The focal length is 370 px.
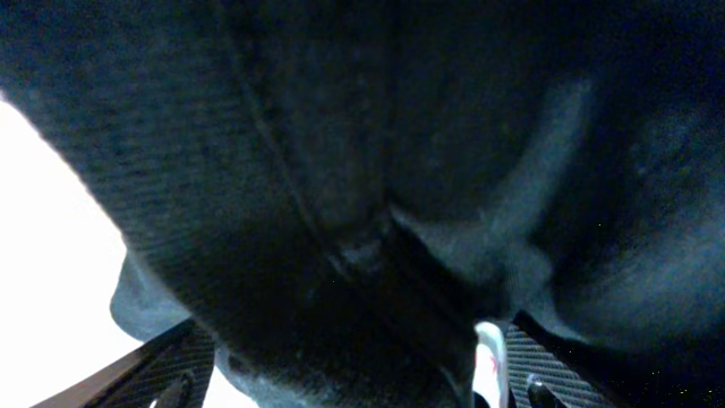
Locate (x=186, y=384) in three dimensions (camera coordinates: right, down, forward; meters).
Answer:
(-0.039, 0.041, 0.082)

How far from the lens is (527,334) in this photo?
83 millimetres

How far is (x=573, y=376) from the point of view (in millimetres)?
66

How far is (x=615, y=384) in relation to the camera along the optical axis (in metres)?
0.060

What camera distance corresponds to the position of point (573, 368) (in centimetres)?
6.6

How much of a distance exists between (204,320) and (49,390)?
20.4cm

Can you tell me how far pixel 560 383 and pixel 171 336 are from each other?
79 mm

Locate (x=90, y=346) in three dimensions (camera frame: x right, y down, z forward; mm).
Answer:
(-130, 69, 175)

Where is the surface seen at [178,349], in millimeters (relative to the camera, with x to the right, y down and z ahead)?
(-38, 31, 77)

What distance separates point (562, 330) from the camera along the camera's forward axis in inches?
3.24

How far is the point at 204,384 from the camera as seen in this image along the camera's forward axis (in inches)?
3.54

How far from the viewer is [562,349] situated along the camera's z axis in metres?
0.073

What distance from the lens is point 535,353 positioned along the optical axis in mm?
80

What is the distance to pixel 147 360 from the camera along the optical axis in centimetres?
6.8
